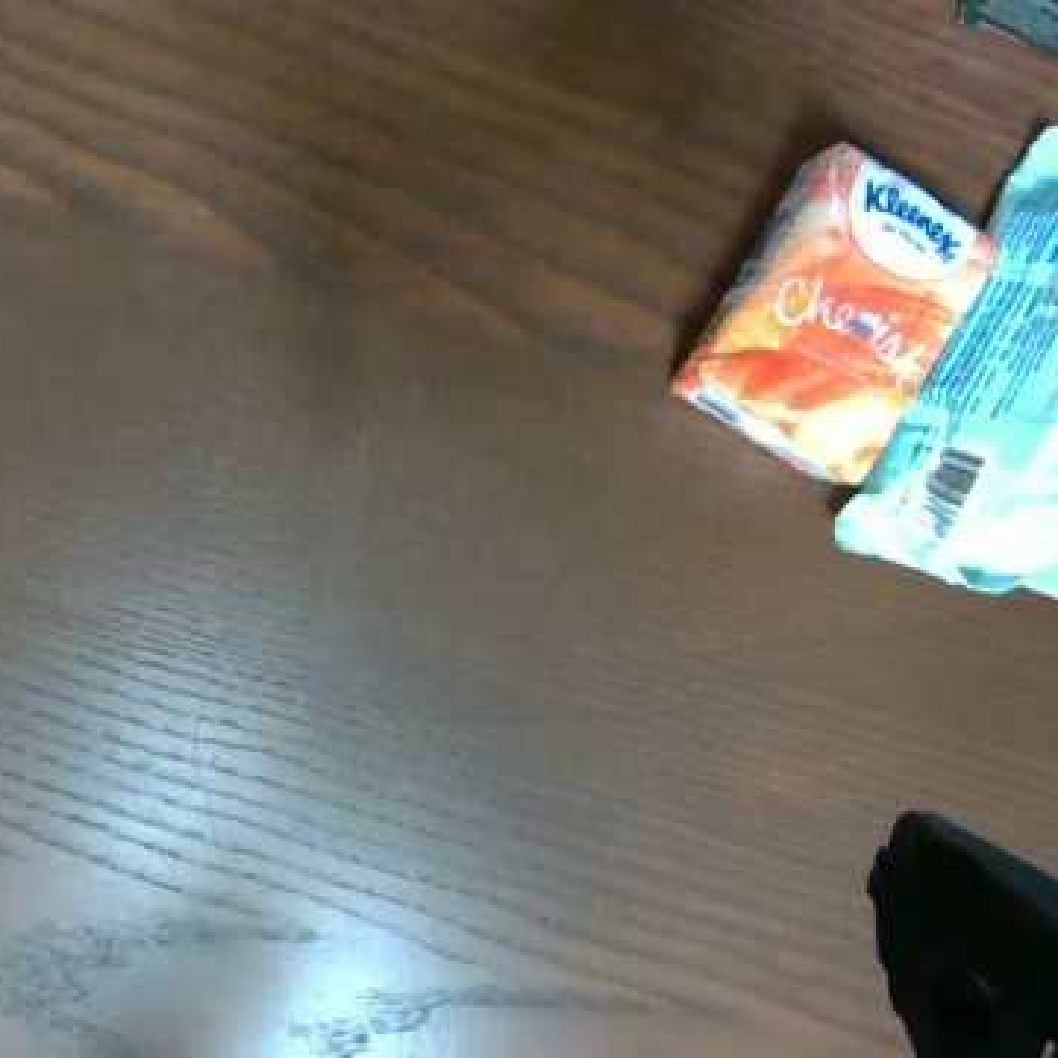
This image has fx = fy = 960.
What width must the gripper clear to close on the orange Kleenex pack in mm?
Answer: 52 mm.
How long would the orange Kleenex pack be if I held it up to a ruler in mm?
Answer: 74 mm.
distance camera the orange Kleenex pack
Use mm.
Answer: 240 mm.
Work out how far the green packet seen at (1006,501) is from the camera's viewpoint. Use mm.
Answer: 248 mm.
